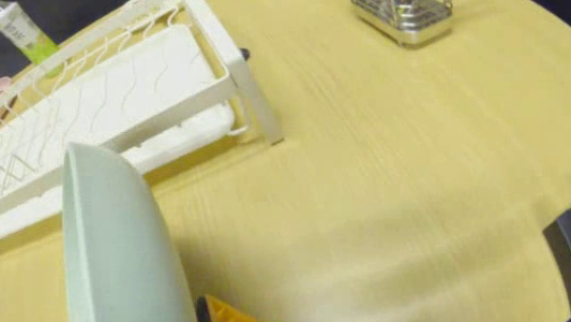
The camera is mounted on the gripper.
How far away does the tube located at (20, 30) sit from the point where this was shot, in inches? 16.1 in.
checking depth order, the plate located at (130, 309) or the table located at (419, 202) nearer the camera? The plate.
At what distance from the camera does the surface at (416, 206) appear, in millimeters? 210 mm.
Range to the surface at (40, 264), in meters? 0.247 m.
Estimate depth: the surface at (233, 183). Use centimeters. 26.3 cm.
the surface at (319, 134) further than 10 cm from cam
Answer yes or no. Yes.
